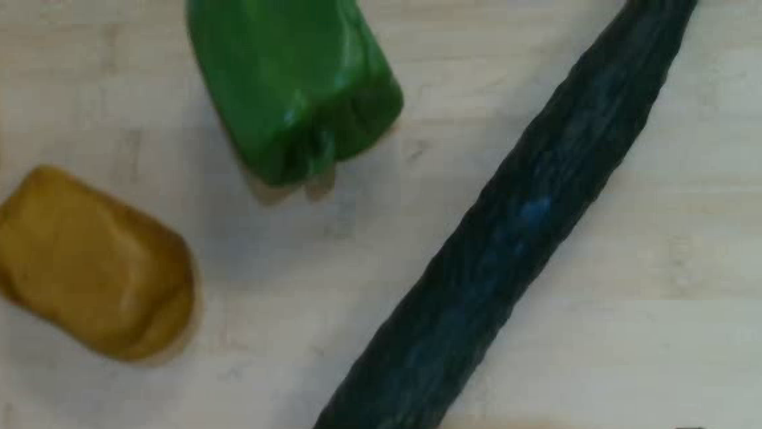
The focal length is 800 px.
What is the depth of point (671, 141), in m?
0.318
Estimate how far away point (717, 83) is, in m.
0.317
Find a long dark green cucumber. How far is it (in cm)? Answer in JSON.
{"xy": [511, 253], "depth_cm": 28.8}
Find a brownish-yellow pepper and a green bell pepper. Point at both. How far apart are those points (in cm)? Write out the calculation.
Brownish-yellow pepper: at (90, 262), depth ~ 30.7 cm
Green bell pepper: at (290, 79), depth ~ 28.1 cm
Gap across the image ~ 9.9 cm
Depth gap = 30.7 - 28.1 = 2.6 cm
Distance = sqrt(gap across the image**2 + depth gap**2) = sqrt(9.9**2 + 2.6**2) = 10.2 cm
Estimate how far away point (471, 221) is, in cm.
29.5
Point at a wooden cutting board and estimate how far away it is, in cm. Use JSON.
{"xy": [655, 344], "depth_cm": 31.4}
